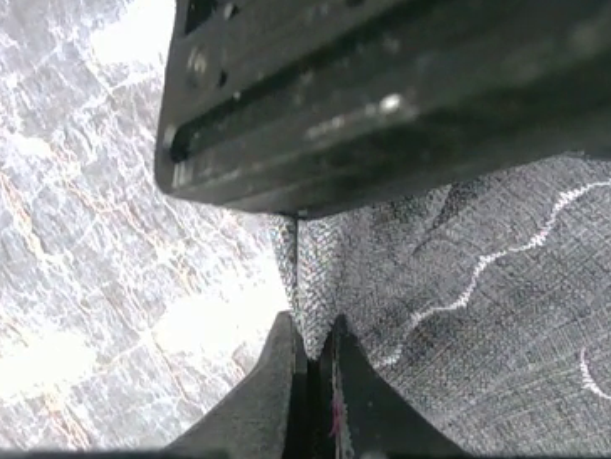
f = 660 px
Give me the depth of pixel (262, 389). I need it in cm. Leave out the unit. 9.4
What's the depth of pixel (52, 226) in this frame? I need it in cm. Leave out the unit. 18.4
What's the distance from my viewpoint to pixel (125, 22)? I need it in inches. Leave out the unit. 6.5
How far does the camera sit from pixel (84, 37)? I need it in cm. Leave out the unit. 16.9
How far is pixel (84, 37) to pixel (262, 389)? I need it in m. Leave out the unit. 0.115
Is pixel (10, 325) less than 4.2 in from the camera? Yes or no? no
